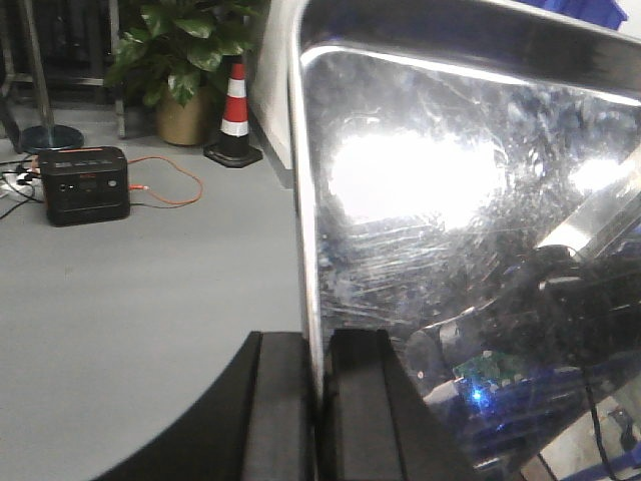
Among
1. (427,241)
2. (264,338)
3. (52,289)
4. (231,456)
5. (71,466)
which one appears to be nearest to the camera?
(231,456)

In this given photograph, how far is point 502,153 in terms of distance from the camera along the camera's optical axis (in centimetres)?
22.2

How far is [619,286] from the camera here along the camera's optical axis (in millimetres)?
266

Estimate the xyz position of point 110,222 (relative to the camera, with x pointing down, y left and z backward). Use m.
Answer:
(0.018, 0.808, -2.027)

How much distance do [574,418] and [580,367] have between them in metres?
0.026

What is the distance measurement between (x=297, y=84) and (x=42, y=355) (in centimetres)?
152.1

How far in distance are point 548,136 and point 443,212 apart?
0.079 meters

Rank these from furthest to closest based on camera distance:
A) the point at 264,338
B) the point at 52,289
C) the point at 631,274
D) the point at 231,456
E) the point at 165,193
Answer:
the point at 165,193 > the point at 52,289 > the point at 631,274 > the point at 264,338 > the point at 231,456

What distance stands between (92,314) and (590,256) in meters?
1.597

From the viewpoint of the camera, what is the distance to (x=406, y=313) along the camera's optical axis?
0.607 ft

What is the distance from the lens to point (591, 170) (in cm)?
25.2

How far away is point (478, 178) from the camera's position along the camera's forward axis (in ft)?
0.704

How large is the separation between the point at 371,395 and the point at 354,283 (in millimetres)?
86

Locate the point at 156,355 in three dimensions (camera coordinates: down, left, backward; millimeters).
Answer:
(409, 454, -1486)

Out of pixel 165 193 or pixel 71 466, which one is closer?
pixel 71 466

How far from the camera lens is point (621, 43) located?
0.242m

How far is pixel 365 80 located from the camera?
0.202 m

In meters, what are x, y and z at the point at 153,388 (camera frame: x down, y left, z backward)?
(0.481, 0.438, -1.407)

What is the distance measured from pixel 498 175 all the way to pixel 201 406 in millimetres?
175

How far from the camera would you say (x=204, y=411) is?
0.086 m

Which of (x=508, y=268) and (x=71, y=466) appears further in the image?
(x=71, y=466)

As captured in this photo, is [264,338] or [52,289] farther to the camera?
[52,289]

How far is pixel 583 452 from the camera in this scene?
0.268 meters
